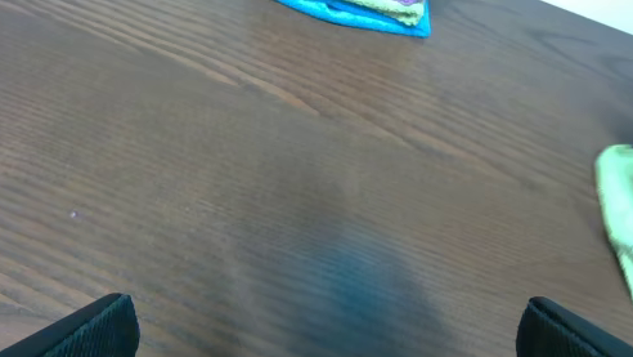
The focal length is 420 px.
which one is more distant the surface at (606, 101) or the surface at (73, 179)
surface at (606, 101)
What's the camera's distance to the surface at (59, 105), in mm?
257
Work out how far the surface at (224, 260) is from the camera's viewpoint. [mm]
222
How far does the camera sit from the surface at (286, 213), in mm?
249
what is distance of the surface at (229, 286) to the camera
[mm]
215
